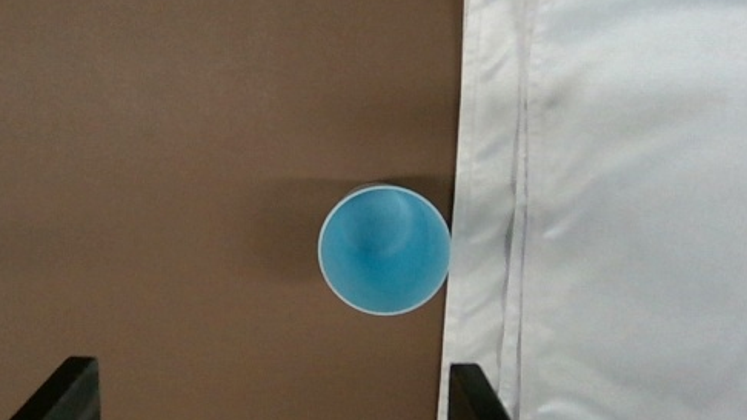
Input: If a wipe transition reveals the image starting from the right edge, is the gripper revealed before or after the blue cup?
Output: after
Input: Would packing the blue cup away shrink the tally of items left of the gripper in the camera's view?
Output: no
